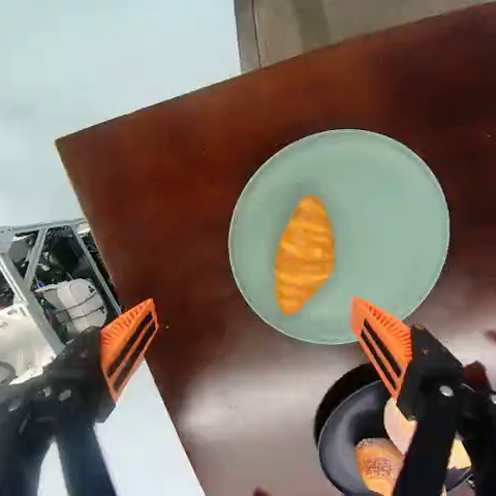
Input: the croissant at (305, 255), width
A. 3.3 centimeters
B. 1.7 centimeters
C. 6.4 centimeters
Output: C. 6.4 centimeters
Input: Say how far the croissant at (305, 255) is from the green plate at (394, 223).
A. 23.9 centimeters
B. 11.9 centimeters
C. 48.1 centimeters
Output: B. 11.9 centimeters
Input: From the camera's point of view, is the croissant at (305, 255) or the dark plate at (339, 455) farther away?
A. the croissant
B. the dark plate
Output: B. the dark plate
